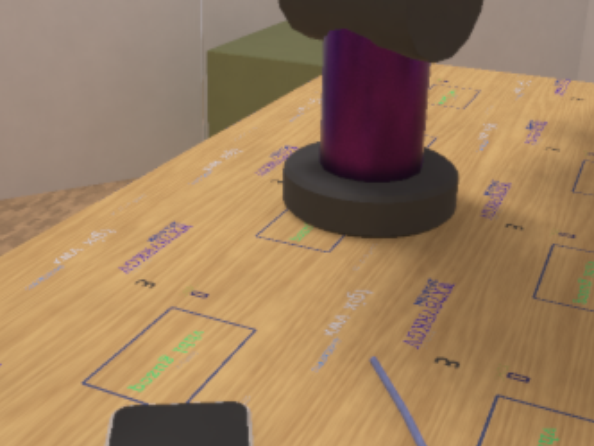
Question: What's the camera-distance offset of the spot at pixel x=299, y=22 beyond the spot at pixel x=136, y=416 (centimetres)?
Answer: About 20.8 cm.

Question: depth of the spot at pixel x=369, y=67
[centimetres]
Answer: About 59.2 cm.

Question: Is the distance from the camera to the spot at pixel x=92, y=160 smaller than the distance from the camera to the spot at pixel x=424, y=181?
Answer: No.

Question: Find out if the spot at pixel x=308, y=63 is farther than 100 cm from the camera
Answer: Yes.

